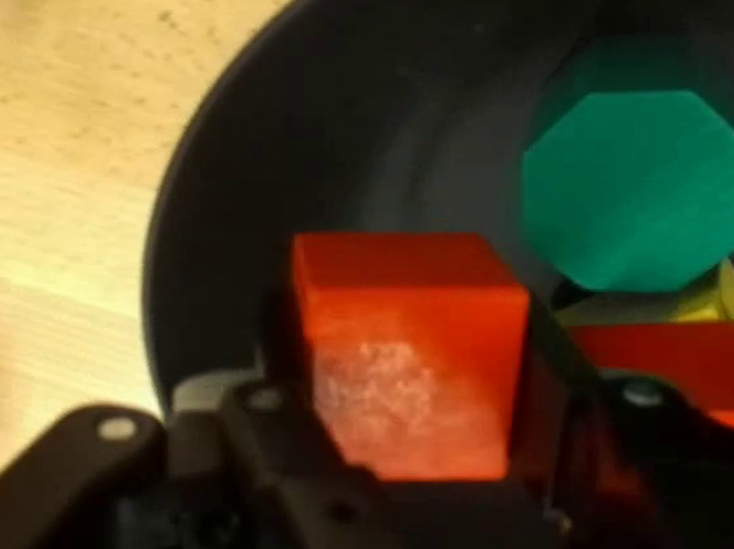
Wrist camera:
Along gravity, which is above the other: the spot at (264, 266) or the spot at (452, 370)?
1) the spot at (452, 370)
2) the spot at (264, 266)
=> 1
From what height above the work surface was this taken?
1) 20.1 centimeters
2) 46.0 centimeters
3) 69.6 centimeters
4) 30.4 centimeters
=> 1
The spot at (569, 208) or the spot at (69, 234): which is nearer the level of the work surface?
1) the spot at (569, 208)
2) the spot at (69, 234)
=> 2
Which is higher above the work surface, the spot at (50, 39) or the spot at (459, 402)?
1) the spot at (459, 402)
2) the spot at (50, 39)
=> 1
